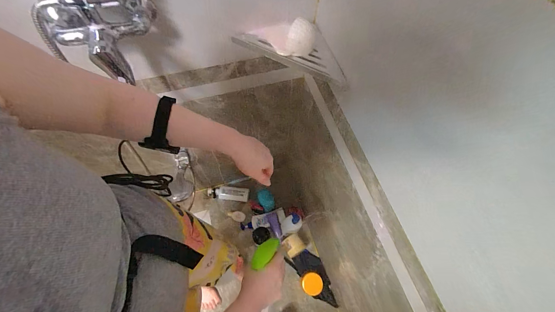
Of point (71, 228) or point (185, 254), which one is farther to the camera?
point (185, 254)

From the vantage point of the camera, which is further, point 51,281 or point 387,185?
point 387,185

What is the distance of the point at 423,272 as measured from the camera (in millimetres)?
488

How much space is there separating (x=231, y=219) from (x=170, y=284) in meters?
1.053

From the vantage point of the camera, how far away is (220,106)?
85.8 cm

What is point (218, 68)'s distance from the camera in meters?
0.721

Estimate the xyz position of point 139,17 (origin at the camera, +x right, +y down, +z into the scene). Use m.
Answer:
(-0.281, -0.282, 0.496)

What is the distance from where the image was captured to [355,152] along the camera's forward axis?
63.8 cm

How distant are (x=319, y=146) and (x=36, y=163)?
0.952 metres

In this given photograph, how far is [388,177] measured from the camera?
556 mm

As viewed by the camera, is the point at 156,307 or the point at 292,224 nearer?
the point at 156,307

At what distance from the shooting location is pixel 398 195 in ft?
1.764

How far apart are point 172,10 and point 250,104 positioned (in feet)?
1.380

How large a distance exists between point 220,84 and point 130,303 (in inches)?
24.43

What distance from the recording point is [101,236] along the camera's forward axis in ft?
0.769

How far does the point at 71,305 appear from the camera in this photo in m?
0.201

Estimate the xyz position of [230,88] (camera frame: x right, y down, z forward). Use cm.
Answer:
(-15.7, -22.4, 80.8)

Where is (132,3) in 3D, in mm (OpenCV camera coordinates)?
(-300, -316, 505)

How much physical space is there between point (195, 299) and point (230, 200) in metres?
0.647

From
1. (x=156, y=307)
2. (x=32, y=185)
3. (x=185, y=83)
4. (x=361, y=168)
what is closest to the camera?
(x=32, y=185)

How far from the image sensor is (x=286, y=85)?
859mm

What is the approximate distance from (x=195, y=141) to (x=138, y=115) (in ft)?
0.315

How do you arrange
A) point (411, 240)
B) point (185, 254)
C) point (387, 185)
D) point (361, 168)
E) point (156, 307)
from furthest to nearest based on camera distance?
1. point (361, 168)
2. point (387, 185)
3. point (411, 240)
4. point (185, 254)
5. point (156, 307)
